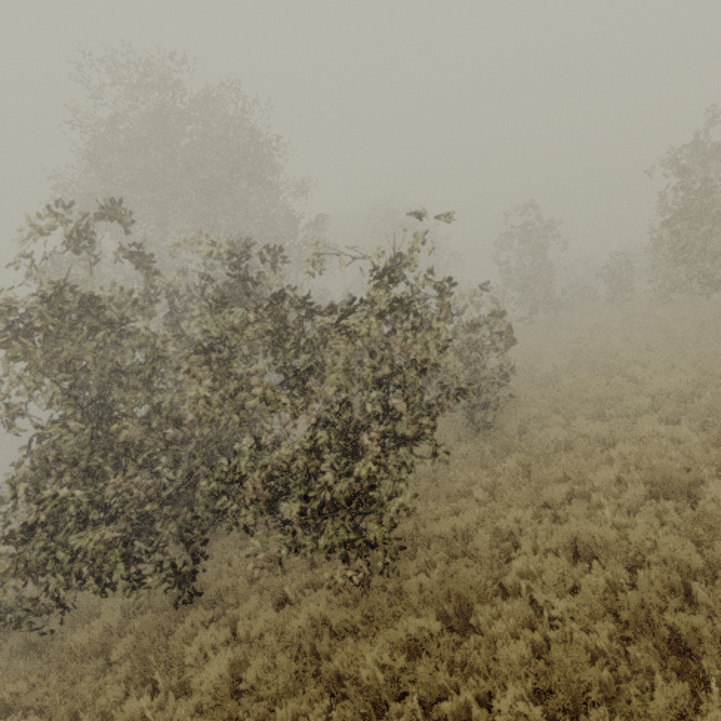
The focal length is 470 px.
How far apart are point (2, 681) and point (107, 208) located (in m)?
7.94

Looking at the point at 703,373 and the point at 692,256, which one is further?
the point at 692,256

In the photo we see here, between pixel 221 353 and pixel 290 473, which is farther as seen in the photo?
pixel 221 353

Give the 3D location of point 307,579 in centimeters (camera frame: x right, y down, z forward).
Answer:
(-95, 393, 887)

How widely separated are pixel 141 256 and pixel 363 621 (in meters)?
7.13

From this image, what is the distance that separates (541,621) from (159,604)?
7.48 meters

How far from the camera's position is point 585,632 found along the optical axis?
5.76 meters

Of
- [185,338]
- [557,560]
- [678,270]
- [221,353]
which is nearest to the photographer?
[557,560]

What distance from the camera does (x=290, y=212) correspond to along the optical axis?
25.2m

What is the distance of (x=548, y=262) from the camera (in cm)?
2686

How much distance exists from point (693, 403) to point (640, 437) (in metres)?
2.25

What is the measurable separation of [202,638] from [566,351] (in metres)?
15.7

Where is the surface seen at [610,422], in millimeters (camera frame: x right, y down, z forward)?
(5782, 1401, 10877)

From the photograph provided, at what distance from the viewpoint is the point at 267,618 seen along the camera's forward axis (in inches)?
304

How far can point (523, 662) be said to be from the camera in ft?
17.6

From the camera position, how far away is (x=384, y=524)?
660cm

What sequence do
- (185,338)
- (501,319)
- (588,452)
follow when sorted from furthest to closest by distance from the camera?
(501,319), (185,338), (588,452)

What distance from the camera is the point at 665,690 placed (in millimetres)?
4147

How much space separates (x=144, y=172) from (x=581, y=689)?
21.7 m

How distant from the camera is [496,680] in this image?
5.11 meters

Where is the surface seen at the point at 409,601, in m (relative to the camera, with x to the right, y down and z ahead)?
(0.71, 3.43, 7.01)

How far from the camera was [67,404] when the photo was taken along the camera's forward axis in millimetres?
7811

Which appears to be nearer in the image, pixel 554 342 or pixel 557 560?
pixel 557 560
